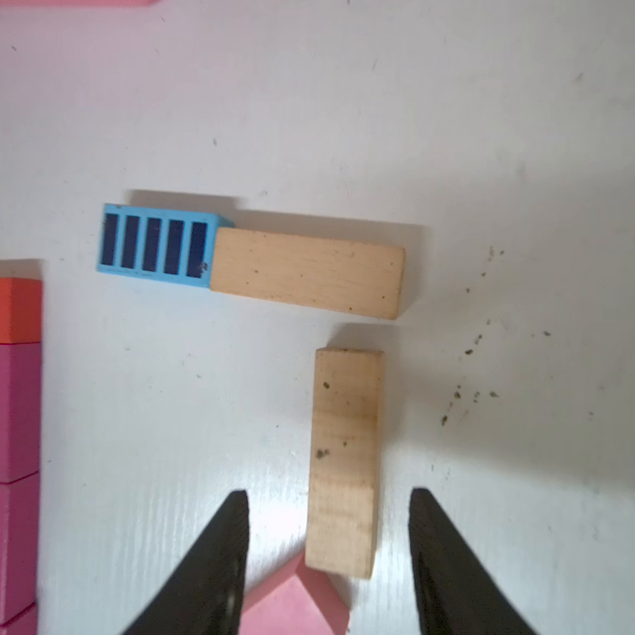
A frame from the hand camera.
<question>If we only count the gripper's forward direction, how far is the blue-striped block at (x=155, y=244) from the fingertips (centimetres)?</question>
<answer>Projected onto the approach axis, the distance from the fingertips to the blue-striped block at (x=155, y=244) comes to 8.0 centimetres.</answer>
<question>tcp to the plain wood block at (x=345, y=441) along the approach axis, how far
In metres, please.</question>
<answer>Along where the gripper points, the separation between its tips and the plain wood block at (x=345, y=441) is 0.033 metres.</answer>
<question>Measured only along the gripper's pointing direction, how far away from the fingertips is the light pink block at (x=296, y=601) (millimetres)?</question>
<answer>The along-axis distance from the fingertips to the light pink block at (x=296, y=601) works out to 14 millimetres.</answer>
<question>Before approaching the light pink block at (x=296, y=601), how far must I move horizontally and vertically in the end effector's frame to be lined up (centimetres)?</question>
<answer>The in-plane displacement from the gripper axis to the light pink block at (x=296, y=601) amounts to 1.1 centimetres to the left and 6.7 centimetres down.</answer>
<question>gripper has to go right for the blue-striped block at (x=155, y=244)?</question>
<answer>No</answer>
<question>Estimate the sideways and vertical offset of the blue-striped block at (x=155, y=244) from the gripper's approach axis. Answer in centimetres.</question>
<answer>The alignment correction needed for the blue-striped block at (x=155, y=244) in the end effector's frame is 7.0 centimetres to the left and 4.6 centimetres up.</answer>
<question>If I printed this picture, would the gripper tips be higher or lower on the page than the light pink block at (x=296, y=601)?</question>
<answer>The gripper tips are higher in the picture.</answer>
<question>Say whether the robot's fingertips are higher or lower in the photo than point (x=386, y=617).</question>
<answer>The robot's fingertips are higher in the photo.</answer>
